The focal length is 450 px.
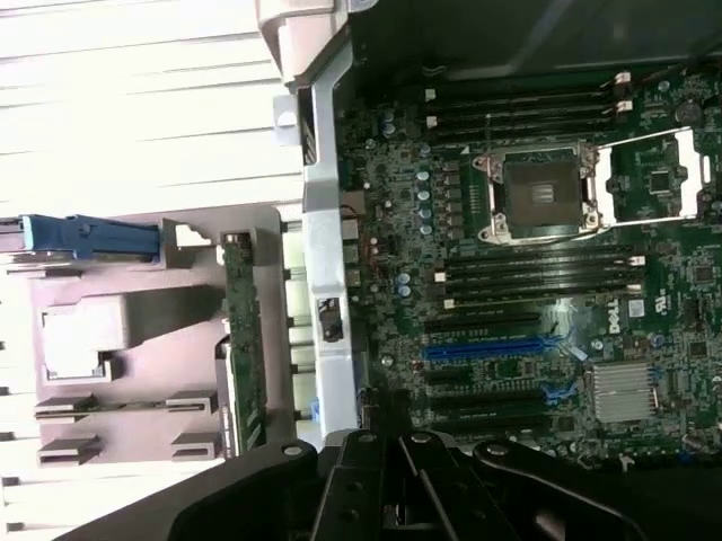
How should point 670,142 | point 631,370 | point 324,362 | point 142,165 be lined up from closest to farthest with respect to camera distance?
point 324,362
point 670,142
point 631,370
point 142,165

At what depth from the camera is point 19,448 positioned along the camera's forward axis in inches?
15.15

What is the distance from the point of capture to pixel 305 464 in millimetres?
98

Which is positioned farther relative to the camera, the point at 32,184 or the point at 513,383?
the point at 32,184

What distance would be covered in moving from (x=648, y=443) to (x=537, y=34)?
12.38 inches

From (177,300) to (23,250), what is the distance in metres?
0.10

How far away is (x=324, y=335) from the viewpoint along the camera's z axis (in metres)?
0.20

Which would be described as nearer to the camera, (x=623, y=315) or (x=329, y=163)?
(x=329, y=163)

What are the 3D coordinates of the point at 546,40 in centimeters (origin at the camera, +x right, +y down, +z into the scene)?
(12.3, -15.6, 29.0)

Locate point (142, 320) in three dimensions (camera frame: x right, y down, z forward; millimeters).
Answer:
(-120, 25, 245)

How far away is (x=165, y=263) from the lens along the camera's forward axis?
327 mm

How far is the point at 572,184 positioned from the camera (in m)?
0.34

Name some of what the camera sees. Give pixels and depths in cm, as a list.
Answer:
- ribbed silver heat sink (623,391): 33.6 cm
- small white logo (661,306): 34.2 cm
- gpu (243,337): 30.7 cm

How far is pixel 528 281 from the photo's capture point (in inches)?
13.48

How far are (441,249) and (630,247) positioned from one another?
145 millimetres

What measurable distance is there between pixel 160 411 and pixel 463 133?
33.3 cm

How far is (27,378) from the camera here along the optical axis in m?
0.38

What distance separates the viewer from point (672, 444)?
0.34 meters
